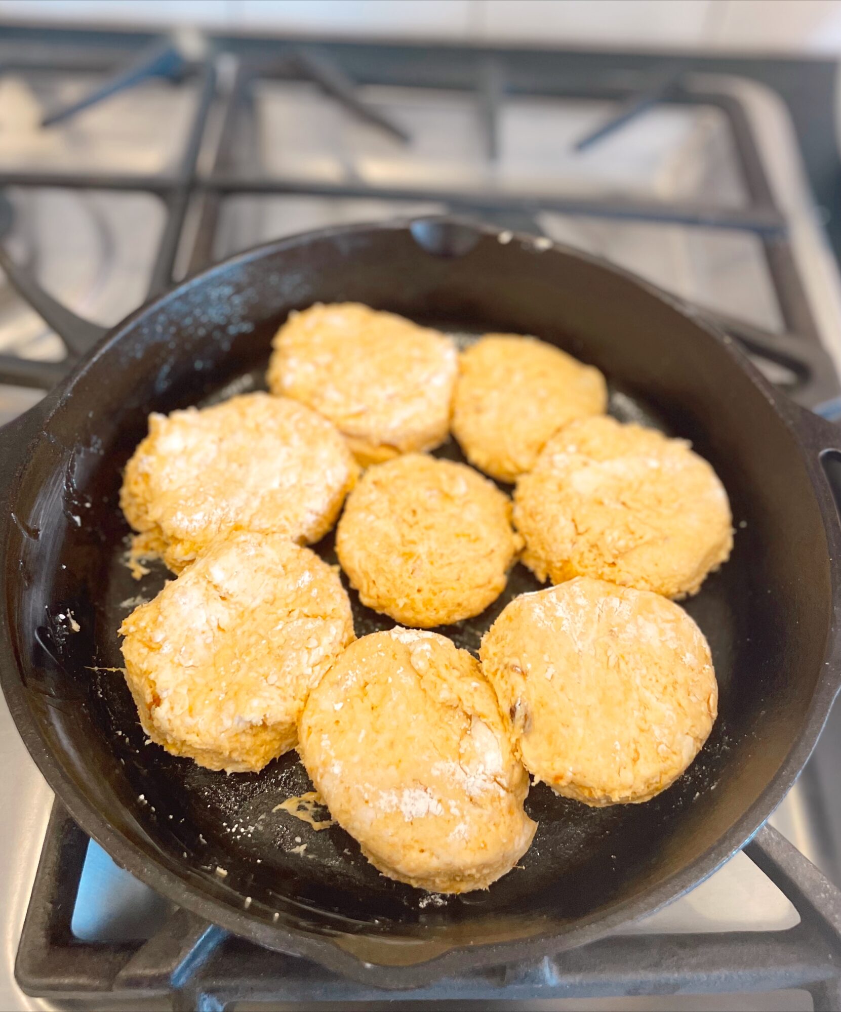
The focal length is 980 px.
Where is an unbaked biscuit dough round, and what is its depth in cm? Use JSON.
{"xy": [417, 761], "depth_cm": 27.2}
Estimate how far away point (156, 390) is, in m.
0.347
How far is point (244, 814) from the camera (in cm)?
29.3
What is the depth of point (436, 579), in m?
0.312
